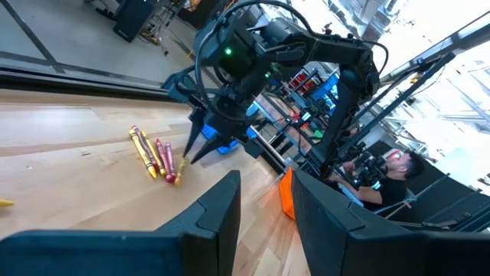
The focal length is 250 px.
Prompt: If arms enter from the left and right edges of the photo and the nearer arm always does the grasp, should the left arm take the yellow crayon located at (133, 134)?
Response: Yes.

Prompt: If the photo were rotated 360 degrees, which side would the yellow crayon located at (133, 134) end up on, left or right?
Response: Left.

